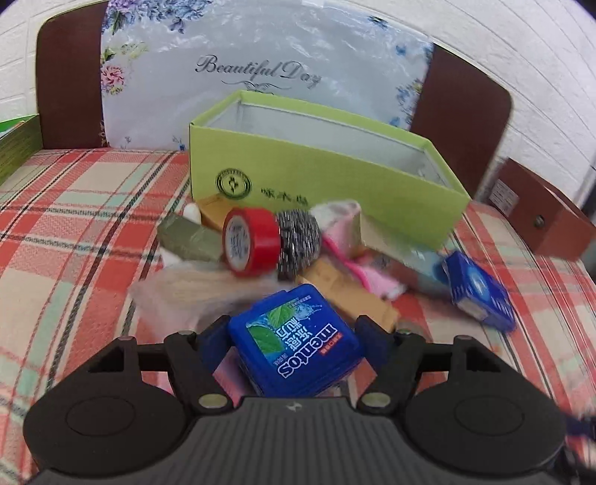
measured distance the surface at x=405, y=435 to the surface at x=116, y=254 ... 24.8 cm
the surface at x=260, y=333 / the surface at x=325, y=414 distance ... 7.1 cm
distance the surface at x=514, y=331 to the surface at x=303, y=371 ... 28.5 cm
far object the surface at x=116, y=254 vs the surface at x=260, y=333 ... the surface at x=116, y=254
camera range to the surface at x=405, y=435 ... 4.6 cm
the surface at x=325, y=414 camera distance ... 5.5 cm
